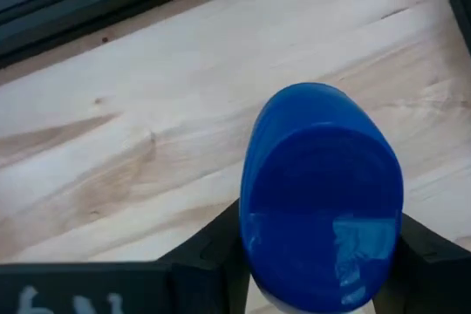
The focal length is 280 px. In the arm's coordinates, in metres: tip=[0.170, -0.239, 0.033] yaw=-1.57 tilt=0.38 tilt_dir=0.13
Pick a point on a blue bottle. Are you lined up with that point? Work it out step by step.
Blue bottle: at (323, 186)
Where the gripper would land: (300, 207)
Error right in the image ≈ 0.004 m
Error up in the image ≈ 0.011 m
Image right, in the arm's axes = (cos(yaw), sin(yaw)) = (cos(-1.57), sin(-1.57)) = (0.001, -1.000)
Image up, in the arm's axes = (-sin(yaw), cos(yaw)) = (1.000, 0.001)
Move = error right × image right + error up × image up = 0.004 × (0.001, -1.000) + 0.011 × (1.000, 0.001) = (0.011, -0.004) m
New position = tip + move = (0.170, -0.239) + (0.011, -0.004) = (0.181, -0.243) m
Distance to move = √(0.011² + (-0.004)²) = 0.012 m
Lined up (within 0.02 m)? 0.012 < 0.02, so yes
